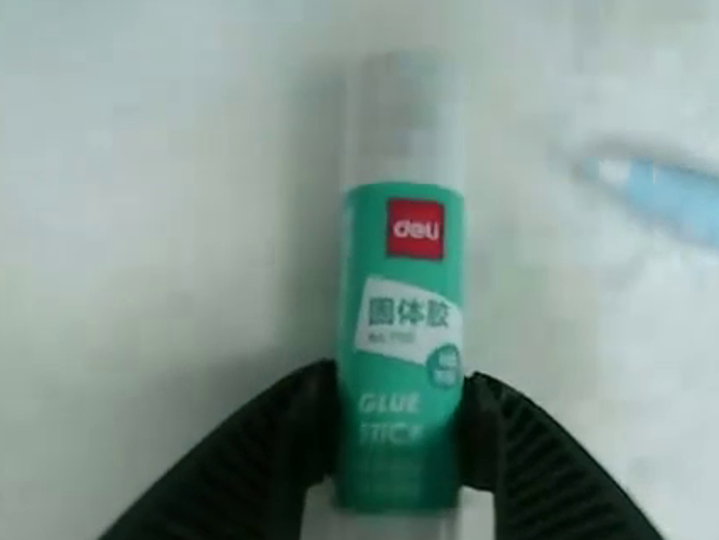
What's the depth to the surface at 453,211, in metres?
0.141 m from the camera.
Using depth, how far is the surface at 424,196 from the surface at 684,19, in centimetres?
Roughly 8.9 cm in a straight line.
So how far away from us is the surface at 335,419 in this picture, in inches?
Maybe 5.2 in.
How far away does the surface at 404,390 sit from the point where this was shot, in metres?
About 0.129 m from the camera.
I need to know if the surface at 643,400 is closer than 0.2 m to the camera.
yes
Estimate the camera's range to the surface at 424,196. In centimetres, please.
About 14.0 cm from the camera.
